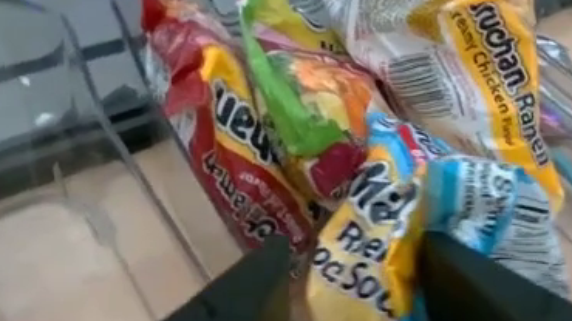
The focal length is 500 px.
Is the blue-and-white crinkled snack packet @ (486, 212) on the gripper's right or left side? Right, no doubt.
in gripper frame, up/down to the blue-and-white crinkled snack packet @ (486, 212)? 1.0 centimeters up relative to the gripper axis.
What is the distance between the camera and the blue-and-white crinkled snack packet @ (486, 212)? The blue-and-white crinkled snack packet @ (486, 212) sits about 10.3 centimeters away.
